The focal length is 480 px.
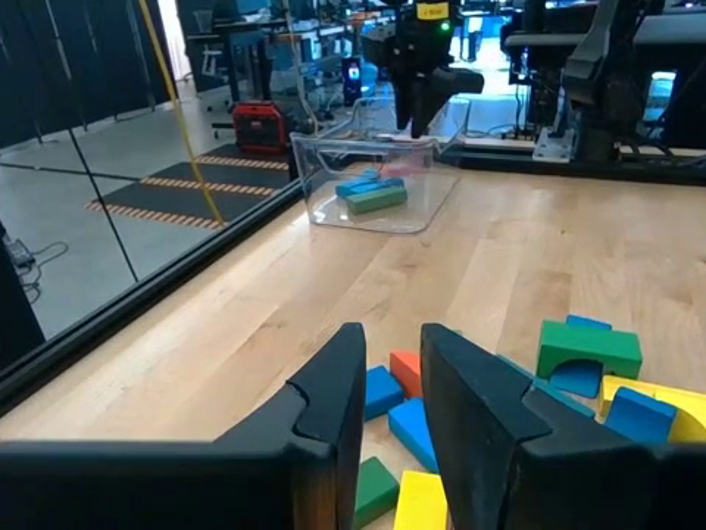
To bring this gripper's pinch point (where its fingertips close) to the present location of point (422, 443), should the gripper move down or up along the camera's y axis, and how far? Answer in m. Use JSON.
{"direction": "down", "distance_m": 0.080}

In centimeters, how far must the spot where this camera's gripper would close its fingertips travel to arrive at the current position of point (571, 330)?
25.7

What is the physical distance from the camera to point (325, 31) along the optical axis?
4209mm

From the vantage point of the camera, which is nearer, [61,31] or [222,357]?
[222,357]

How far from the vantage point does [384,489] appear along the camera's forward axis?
24.1cm

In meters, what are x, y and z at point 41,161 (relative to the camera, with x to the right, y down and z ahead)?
(-2.690, -0.896, 4.049)

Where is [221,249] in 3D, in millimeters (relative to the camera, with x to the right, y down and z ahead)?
(-143, -17, 516)

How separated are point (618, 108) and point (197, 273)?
56.3 cm

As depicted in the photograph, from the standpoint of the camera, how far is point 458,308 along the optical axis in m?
0.406

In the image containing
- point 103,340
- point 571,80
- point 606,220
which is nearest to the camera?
point 103,340

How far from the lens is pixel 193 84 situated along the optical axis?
473.1 cm

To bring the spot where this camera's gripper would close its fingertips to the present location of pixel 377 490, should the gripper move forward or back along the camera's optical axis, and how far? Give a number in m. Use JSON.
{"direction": "forward", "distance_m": 0.130}

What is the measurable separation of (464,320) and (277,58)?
4.264m

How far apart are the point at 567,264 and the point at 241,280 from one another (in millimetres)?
315

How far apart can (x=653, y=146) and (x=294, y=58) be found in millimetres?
3865

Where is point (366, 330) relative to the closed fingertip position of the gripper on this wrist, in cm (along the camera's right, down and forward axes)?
(0.3, 3.2, 27.5)

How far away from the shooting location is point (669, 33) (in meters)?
0.904

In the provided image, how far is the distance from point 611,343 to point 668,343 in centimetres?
7.7

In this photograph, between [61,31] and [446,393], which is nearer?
[446,393]

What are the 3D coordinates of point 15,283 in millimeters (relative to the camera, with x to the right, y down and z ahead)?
(-971, 53, 1341)

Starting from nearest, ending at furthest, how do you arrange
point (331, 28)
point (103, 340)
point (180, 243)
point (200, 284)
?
point (103, 340)
point (200, 284)
point (180, 243)
point (331, 28)

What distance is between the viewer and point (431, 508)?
22.9 cm

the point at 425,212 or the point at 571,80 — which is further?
the point at 571,80

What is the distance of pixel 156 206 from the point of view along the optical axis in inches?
117.05

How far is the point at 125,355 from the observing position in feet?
1.212

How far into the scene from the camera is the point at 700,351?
0.343 metres

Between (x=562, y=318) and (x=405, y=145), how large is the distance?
23.4 cm
